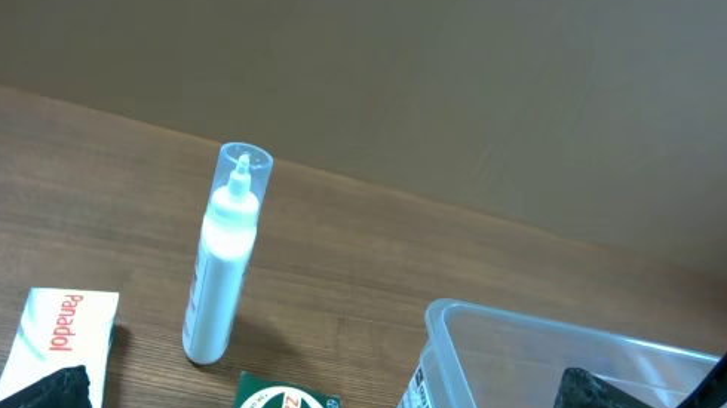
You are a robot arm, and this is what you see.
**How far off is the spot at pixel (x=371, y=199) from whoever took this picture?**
60.4cm

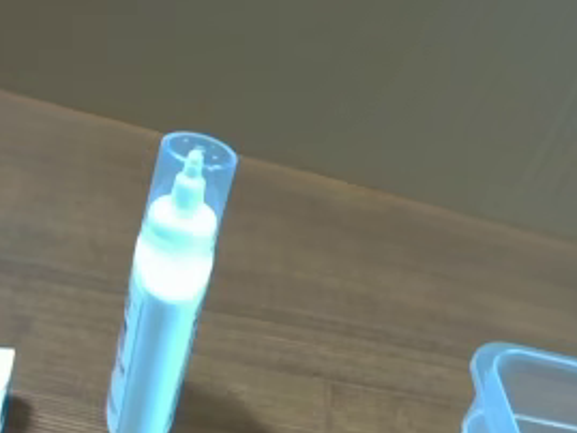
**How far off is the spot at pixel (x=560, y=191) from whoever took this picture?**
64.1cm

